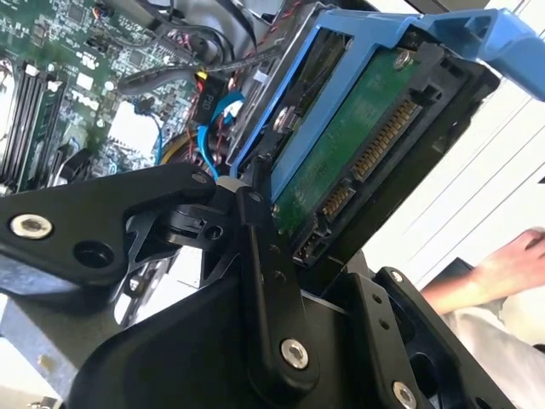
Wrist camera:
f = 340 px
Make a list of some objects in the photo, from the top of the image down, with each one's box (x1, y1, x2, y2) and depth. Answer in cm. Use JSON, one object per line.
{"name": "green motherboard", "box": [0, 0, 195, 154], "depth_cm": 31.1}
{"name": "black cable", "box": [96, 16, 161, 49], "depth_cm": 30.9}
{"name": "black cable", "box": [204, 45, 284, 72], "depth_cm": 21.7}
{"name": "black cable", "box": [118, 65, 197, 96], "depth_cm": 17.2}
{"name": "blue cable", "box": [197, 91, 244, 180], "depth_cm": 25.8}

